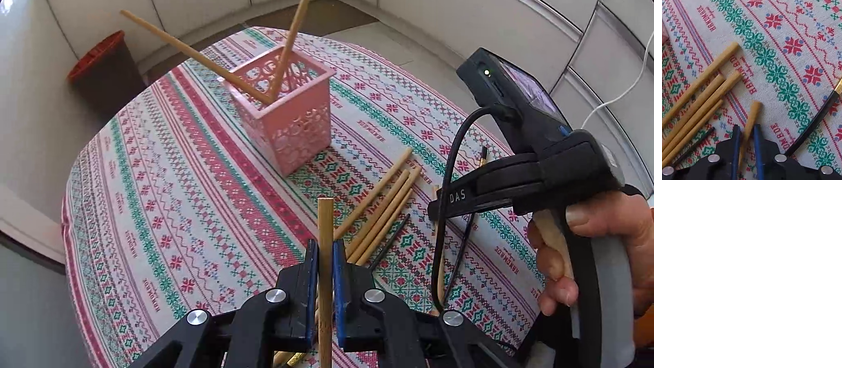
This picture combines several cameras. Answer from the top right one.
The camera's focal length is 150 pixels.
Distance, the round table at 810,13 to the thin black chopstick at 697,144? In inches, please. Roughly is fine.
About 6 in apart.

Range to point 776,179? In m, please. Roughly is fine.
I'd say 0.07 m.

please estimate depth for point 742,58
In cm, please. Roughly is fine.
Roughly 13 cm.

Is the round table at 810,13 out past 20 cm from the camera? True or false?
False.

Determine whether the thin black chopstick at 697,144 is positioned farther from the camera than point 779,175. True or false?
True.

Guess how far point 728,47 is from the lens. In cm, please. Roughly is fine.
It's 12 cm away.

